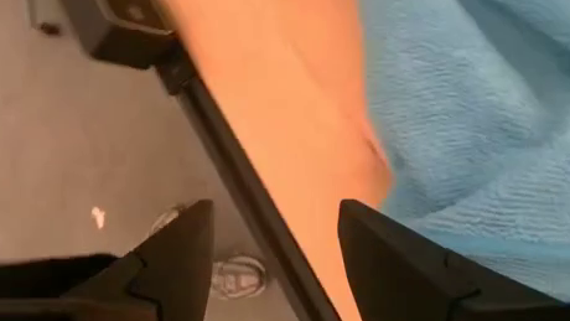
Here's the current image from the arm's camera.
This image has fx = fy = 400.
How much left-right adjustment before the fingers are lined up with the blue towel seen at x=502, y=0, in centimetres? 8.8 centimetres right
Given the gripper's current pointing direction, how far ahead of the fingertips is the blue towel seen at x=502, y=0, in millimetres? 67 millimetres
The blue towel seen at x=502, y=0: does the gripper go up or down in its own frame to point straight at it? up
